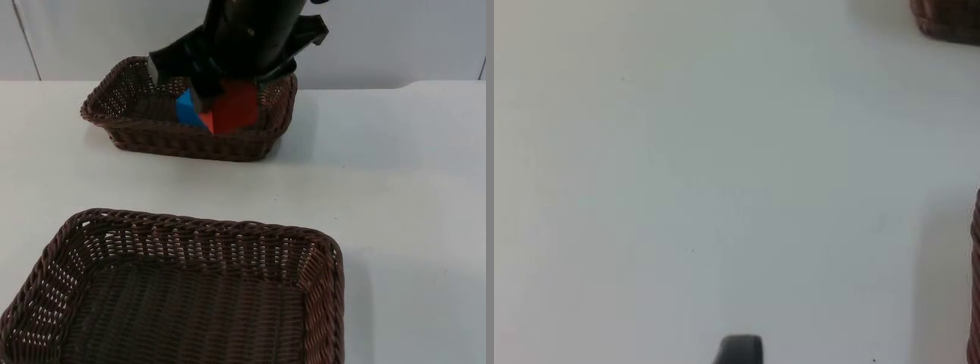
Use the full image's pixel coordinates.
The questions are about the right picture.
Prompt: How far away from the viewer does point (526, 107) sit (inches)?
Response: I'd estimate 22.0in.

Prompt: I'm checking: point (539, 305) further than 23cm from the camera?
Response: Yes

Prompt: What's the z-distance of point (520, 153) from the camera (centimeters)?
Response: The camera is 52.9cm from point (520, 153).

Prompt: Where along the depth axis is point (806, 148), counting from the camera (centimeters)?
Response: The camera is 52.9cm from point (806, 148).

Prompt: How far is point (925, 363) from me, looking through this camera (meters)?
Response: 0.421m.

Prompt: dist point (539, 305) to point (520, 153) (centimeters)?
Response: Just about 12.7cm.

